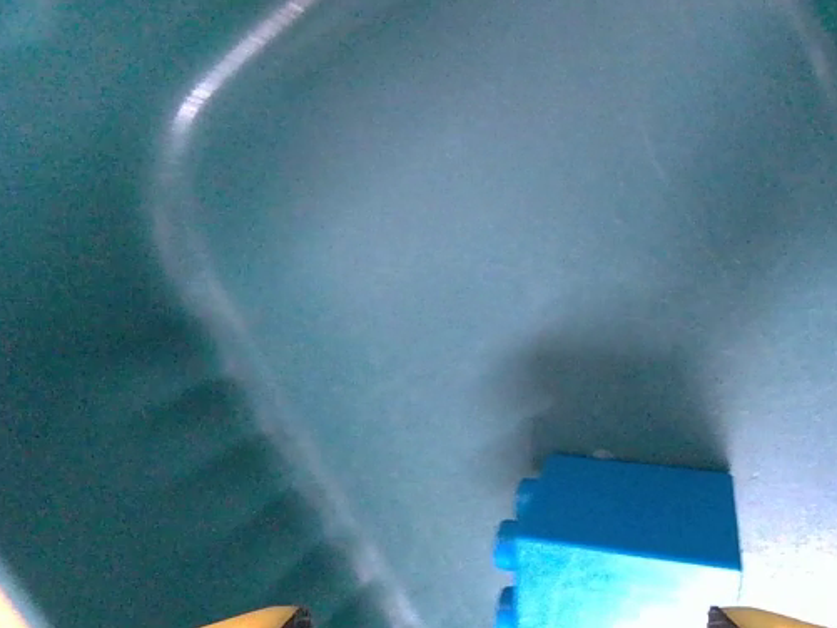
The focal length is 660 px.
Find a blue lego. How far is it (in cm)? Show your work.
Pixel: (623, 575)
Edges: (497, 563), (737, 592)
Span in the image = √((737 − 497)² + (592 − 563)²) = 242 px
Actual span ≈ 4.2 cm
Depth = focal length × actual span ÷ span in the image = 660 × 4.2 ÷ 242 = 11.5 cm
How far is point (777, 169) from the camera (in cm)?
11.0
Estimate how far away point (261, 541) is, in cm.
14.4
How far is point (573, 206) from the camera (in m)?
0.122
